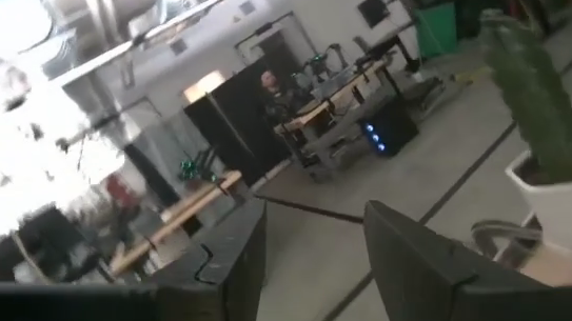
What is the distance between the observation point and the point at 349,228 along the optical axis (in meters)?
2.769

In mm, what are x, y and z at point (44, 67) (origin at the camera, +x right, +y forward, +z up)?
(-2537, 3551, 975)

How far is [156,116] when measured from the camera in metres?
3.826

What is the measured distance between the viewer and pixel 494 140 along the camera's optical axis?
260.6 cm

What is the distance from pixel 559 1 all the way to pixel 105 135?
527.7 cm

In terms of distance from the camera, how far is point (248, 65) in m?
4.091

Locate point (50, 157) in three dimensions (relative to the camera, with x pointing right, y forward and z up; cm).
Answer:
(-244.2, 350.6, 3.3)

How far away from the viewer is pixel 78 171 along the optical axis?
11.727ft

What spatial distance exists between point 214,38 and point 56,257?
108.66 inches

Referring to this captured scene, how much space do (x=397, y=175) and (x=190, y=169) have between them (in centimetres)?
197.6

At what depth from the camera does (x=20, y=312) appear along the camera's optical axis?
0.115 feet

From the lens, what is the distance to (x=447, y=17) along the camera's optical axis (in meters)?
4.648

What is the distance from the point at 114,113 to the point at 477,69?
13.965 feet

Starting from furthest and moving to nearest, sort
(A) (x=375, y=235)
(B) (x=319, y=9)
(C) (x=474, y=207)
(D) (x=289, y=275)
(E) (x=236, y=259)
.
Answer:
(B) (x=319, y=9)
(D) (x=289, y=275)
(C) (x=474, y=207)
(A) (x=375, y=235)
(E) (x=236, y=259)

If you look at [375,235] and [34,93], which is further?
[34,93]

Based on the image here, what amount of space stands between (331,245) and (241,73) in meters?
2.332

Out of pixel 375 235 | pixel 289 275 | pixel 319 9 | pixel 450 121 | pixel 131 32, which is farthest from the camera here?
pixel 319 9

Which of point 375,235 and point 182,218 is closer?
point 375,235

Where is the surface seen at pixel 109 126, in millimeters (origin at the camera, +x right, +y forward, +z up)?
(-1930, 3707, 368)

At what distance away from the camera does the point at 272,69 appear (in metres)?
4.175

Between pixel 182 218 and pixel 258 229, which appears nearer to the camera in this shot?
pixel 258 229

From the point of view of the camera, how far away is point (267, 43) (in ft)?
13.600

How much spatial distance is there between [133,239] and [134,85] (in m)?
1.833
